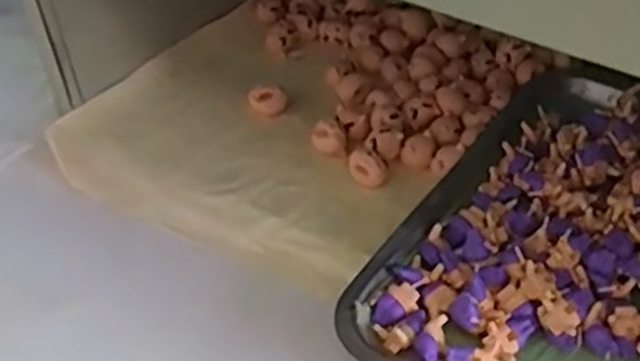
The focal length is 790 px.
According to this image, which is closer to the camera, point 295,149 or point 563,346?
point 563,346

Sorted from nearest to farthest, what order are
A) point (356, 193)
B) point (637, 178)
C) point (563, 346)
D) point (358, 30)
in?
1. point (563, 346)
2. point (637, 178)
3. point (356, 193)
4. point (358, 30)

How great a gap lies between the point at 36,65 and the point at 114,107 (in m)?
0.102

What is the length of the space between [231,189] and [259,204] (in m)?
0.028

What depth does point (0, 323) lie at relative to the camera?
53.2 centimetres

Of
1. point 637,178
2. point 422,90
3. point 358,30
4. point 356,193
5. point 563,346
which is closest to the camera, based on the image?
point 563,346

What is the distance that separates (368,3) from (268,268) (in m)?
0.296

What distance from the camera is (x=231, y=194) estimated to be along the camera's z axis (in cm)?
58.8

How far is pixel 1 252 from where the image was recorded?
0.569 meters

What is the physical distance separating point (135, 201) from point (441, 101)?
0.793ft

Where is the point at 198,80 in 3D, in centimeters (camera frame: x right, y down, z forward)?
(-10.0, -8.4, 69.7)

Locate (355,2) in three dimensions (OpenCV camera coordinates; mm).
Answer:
(34, -161, 724)

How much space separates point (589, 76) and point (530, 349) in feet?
0.937

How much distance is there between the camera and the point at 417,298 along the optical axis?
478 mm

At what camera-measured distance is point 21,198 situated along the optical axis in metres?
0.602

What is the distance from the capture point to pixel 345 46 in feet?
2.313

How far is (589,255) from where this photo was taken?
1.547ft

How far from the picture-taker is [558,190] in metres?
0.522

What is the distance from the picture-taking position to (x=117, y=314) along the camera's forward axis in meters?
0.533

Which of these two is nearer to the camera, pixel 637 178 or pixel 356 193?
pixel 637 178

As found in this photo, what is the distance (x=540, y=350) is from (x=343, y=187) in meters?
0.191

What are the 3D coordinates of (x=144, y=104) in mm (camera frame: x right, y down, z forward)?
(-137, -60, 661)
